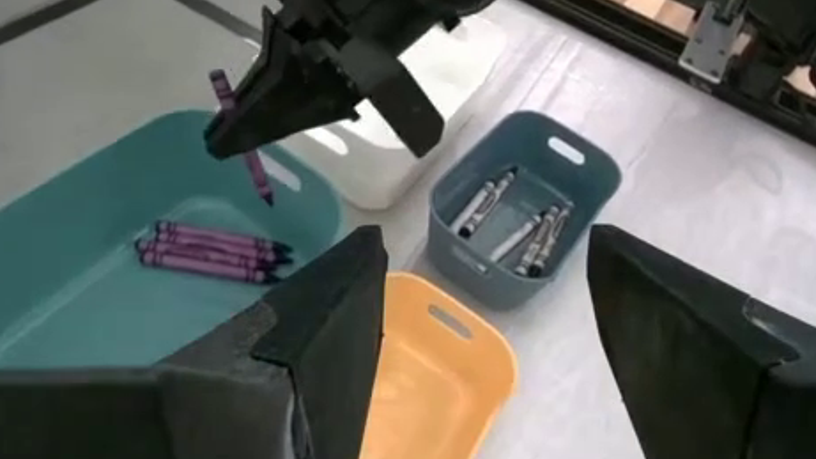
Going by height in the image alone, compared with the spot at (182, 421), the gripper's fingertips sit higher.
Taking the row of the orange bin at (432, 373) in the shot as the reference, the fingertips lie above it.
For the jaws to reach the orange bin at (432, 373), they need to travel 0.4 inches to the left, 8.0 inches down and 7.9 inches forward.
